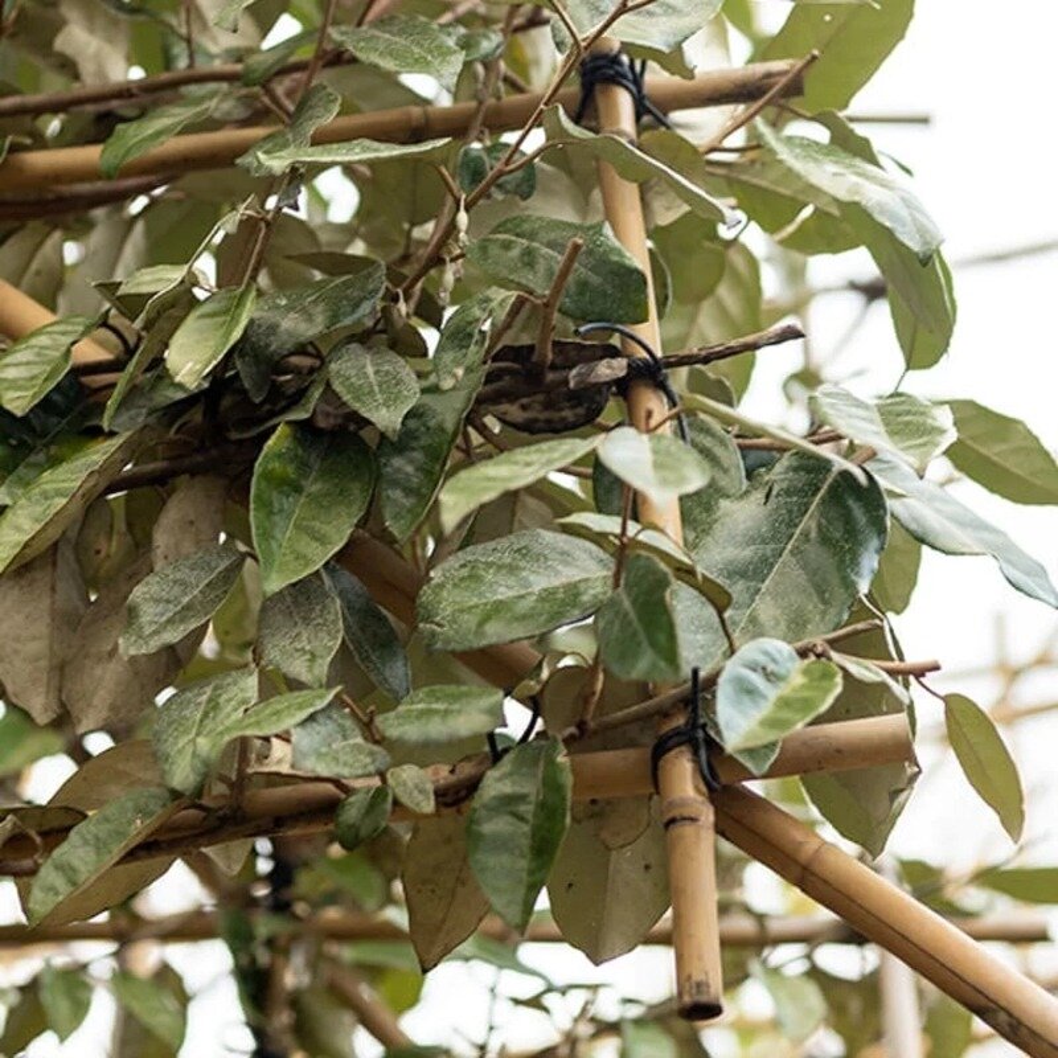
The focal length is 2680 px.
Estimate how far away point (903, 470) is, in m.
1.142
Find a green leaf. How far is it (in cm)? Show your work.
Location: (794, 548)
Endpoints: (701, 661), (873, 482)
Size in pixels = sqrt((873 - 701)**2 + (661 - 482)**2) = 248 px
Real size ~ 10.3 cm
Depth = focal length * real size / size in pixels = 2680 * 10.3 / 248 = 111.3 cm
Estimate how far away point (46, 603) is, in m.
1.265
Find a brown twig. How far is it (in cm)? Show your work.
Location: (708, 681)
Endpoints: (562, 737), (874, 620)
Size in pixels = sqrt((874 - 562)**2 + (737 - 620)**2) = 333 px
Real size ~ 13.6 cm
Depth = focal length * real size / size in pixels = 2680 * 13.6 / 333 = 109.5 cm
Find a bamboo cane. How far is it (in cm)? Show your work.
Location: (673, 766)
Endpoints: (607, 39), (706, 1017)
Size in pixels = sqrt((706 - 607)**2 + (1017 - 39)**2) = 983 px
Real size ~ 39.0 cm
Depth = focal length * real size / size in pixels = 2680 * 39.0 / 983 = 106.3 cm
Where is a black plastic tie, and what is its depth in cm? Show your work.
Location: (620, 77)
Endpoints: (581, 65), (671, 123)
Size in pixels = sqrt((671 - 581)**2 + (123 - 65)**2) = 107 px
Real size ~ 5.3 cm
Depth = focal length * real size / size in pixels = 2680 * 5.3 / 107 = 132.7 cm
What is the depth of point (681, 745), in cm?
108.3
